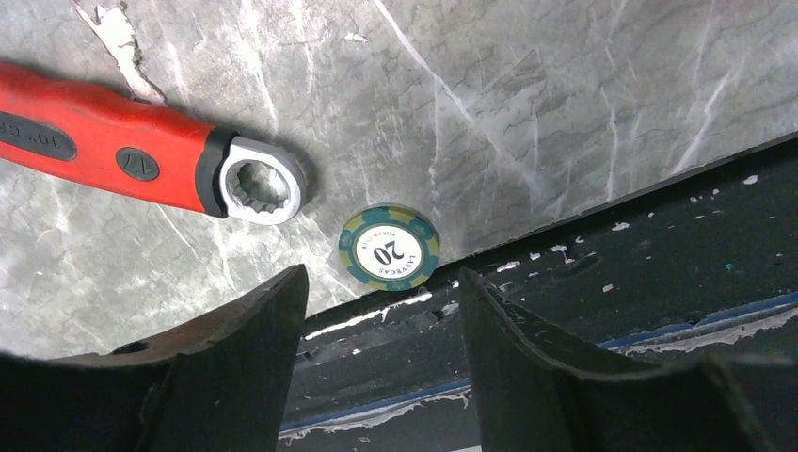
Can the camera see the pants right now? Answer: No.
Can you estimate how wide the loose green poker chip actually is? Tell me briefly. Answer: 4.1 centimetres wide.
Point to the table. Answer: column 528, row 85
What's the depth of the red-handled wrench seen at column 121, row 155 in this frame? Tell me briefly. Answer: I'd say 13.4 centimetres.
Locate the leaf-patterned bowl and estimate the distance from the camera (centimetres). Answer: I can't answer that: there isn't a leaf-patterned bowl in the photo.
